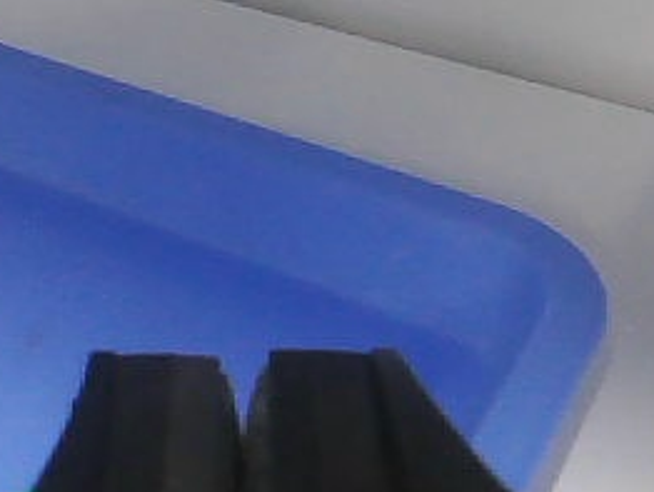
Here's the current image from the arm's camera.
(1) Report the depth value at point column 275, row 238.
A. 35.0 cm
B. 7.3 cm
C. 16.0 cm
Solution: A
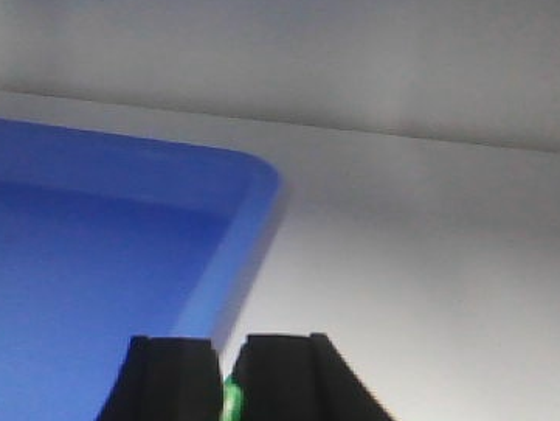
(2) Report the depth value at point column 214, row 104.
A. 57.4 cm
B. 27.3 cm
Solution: A
